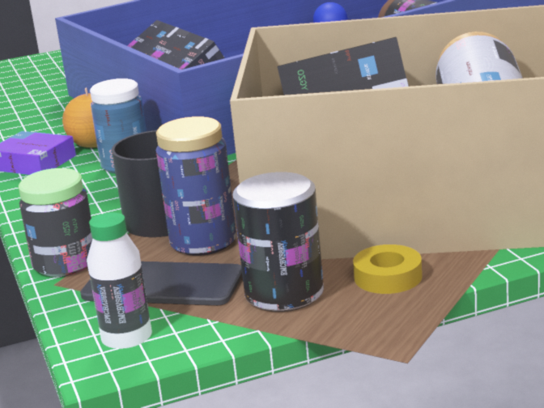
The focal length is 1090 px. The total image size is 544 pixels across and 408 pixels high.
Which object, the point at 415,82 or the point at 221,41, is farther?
the point at 221,41

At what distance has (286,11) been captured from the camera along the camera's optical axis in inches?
71.18

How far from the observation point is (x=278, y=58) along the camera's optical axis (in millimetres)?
1257

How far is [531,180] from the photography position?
1.028 m

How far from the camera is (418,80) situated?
1258 mm

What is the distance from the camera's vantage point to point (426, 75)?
4.119 ft

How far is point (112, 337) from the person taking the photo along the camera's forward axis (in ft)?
3.124

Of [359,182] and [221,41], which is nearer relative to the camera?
[359,182]

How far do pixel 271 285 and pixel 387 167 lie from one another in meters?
0.164

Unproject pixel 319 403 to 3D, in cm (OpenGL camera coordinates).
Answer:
(9.8, -41.2, -224.9)

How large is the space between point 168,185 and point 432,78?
14.19 inches

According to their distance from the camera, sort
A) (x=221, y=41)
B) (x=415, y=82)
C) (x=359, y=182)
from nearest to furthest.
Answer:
1. (x=359, y=182)
2. (x=415, y=82)
3. (x=221, y=41)

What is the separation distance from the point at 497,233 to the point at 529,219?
33mm

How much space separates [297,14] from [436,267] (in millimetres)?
877

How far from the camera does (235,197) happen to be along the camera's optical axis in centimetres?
96.5

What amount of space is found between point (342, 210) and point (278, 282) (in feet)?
0.397

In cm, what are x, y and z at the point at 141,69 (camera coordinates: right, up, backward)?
(-16.6, 17.1, -138.2)

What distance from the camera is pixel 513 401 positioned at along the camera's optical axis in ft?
7.191

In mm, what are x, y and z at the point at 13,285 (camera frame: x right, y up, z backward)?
(-603, -190, -2532)

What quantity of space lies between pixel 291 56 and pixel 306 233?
0.353 meters

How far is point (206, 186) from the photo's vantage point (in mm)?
1073

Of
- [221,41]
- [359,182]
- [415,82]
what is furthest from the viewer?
[221,41]
